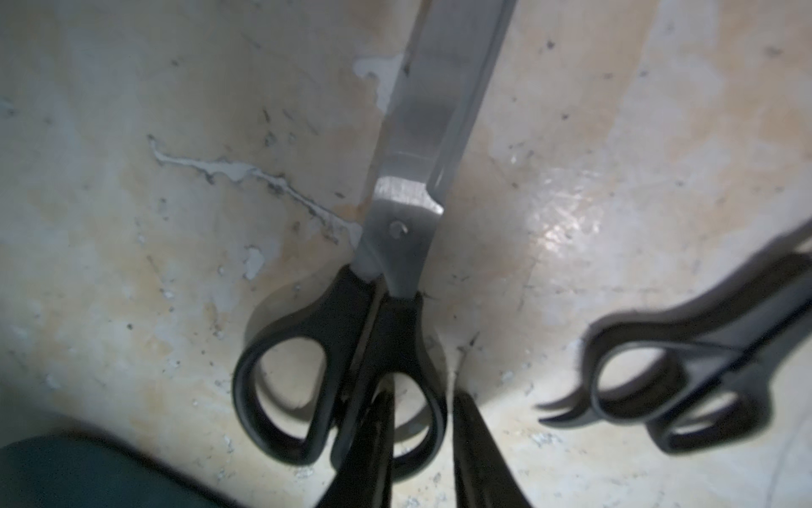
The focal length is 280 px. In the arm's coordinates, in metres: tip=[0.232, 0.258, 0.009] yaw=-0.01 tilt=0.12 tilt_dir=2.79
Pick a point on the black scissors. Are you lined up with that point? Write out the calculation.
Black scissors: at (408, 246)
Where the gripper would land: (413, 412)
Gap right in the picture: about -0.002 m
Gap up in the picture: about 0.056 m
Picture right, in the arm's axes = (cos(yaw), sin(yaw)) = (cos(-0.01), sin(-0.01)) = (1.000, -0.010)
Picture up, in the arm's axes = (-sin(yaw), cos(yaw)) = (0.010, 1.000)
Move = gap right * picture right + gap up * picture up = -0.002 * (1.000, -0.010) + 0.056 * (0.010, 1.000) = (-0.001, 0.056) m
Target = tip + move = (0.232, 0.258) + (-0.001, 0.056) = (0.231, 0.314) m
Distance to move = sqrt((-0.001)^2 + 0.056^2) = 0.056 m
Lined up (within 0.02 m)? 0.056 >= 0.02, so no
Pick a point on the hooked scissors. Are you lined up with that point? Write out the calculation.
Hooked scissors: at (721, 347)
Where the gripper would land: (413, 412)
Gap right in the picture: about 0.076 m
Gap up in the picture: about 0.037 m
Picture right, in the arm's axes = (cos(yaw), sin(yaw)) = (cos(-0.01), sin(-0.01)) = (1.000, -0.010)
Picture up, in the arm's axes = (-sin(yaw), cos(yaw)) = (0.010, 1.000)
Move = gap right * picture right + gap up * picture up = 0.076 * (1.000, -0.010) + 0.037 * (0.010, 1.000) = (0.076, 0.036) m
Target = tip + move = (0.232, 0.258) + (0.076, 0.036) = (0.308, 0.294) m
Distance to move = sqrt(0.076^2 + 0.036^2) = 0.084 m
Lined up (within 0.02 m)? 0.084 >= 0.02, so no
